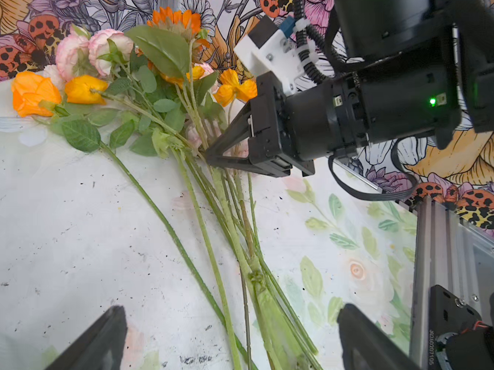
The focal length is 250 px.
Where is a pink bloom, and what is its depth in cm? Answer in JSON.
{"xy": [73, 46], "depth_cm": 39.6}
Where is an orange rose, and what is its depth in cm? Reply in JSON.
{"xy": [33, 89], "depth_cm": 35.7}
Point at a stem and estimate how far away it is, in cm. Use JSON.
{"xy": [189, 186], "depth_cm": 36.9}
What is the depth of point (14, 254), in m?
0.263
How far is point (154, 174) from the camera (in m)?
0.377
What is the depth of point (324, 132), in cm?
19.5
